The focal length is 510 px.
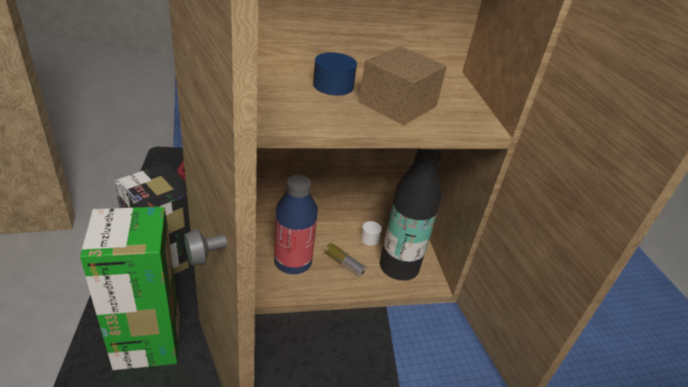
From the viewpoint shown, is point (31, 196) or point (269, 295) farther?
point (31, 196)

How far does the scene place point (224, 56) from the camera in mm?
289

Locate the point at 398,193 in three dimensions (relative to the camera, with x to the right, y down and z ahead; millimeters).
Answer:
(70, 0, 656)

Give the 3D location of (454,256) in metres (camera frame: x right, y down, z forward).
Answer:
(0.152, 0.087, 0.710)

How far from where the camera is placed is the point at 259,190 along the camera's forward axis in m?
0.745

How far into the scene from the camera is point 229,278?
41.3 cm

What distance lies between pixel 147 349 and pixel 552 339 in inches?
17.35

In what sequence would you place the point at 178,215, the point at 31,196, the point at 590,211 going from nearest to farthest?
the point at 590,211, the point at 178,215, the point at 31,196

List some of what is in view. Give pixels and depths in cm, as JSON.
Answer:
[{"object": "cylinder", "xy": [371, 233], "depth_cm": 76.3}, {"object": "box", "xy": [133, 285], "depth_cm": 50.9}, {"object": "bottle", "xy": [412, 216], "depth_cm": 65.5}, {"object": "cap", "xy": [334, 74], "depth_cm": 56.8}]

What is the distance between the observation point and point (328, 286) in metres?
0.706

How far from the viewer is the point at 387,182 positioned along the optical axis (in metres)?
0.776

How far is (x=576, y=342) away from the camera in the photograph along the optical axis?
69.7cm

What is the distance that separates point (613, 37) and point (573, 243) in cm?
19.1

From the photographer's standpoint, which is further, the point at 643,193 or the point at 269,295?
the point at 269,295

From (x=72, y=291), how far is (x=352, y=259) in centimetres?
145.3

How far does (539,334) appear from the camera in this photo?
55.9 cm

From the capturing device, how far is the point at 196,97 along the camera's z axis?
1.248 feet

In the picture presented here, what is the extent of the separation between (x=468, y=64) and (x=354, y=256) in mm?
311
